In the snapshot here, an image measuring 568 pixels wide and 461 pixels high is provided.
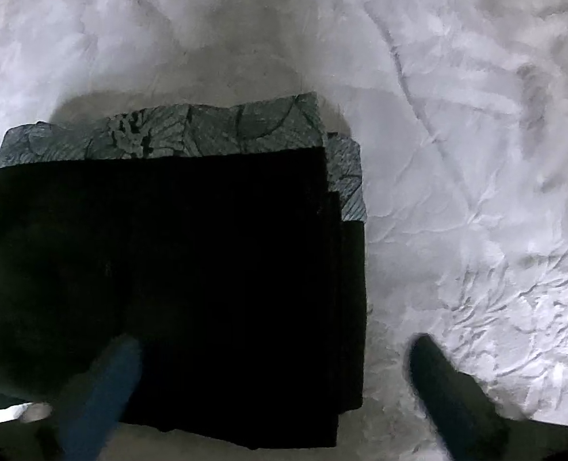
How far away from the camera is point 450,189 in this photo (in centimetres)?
24.7

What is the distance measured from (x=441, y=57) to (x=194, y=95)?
0.704 ft

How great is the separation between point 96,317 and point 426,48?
32.8 cm

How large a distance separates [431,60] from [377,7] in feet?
0.231

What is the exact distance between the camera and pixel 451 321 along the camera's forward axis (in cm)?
23.0

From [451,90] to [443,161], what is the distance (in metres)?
0.066

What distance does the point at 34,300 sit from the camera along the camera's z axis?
0.633ft

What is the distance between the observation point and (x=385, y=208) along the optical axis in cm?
24.9

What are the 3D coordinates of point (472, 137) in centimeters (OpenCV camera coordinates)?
(15.1, -7.6, 25.0)

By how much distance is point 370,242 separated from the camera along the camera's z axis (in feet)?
0.810

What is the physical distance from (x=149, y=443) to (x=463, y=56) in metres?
0.413

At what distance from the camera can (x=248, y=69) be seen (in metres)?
0.272

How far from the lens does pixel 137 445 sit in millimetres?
222

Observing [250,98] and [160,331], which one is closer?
[160,331]

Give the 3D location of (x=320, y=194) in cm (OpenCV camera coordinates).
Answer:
(2.0, -2.0, 19.4)

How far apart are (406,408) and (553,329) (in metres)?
0.141

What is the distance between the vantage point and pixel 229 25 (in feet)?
0.914

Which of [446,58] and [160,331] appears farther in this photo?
[446,58]

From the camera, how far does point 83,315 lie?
0.635 ft

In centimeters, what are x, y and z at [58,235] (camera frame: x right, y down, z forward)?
(-14.9, 0.3, 20.2)

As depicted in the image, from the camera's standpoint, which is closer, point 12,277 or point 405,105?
point 12,277
